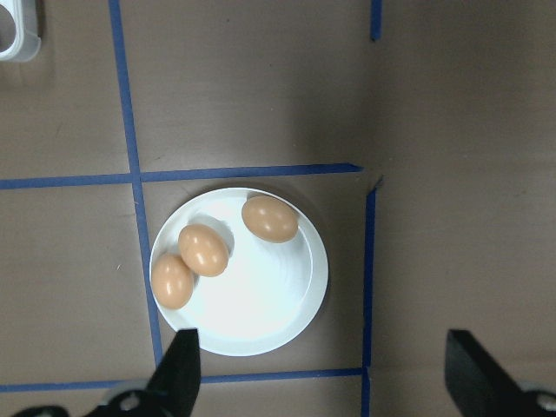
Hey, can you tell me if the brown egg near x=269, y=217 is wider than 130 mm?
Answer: Nope
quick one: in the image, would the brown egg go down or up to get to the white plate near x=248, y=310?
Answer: down
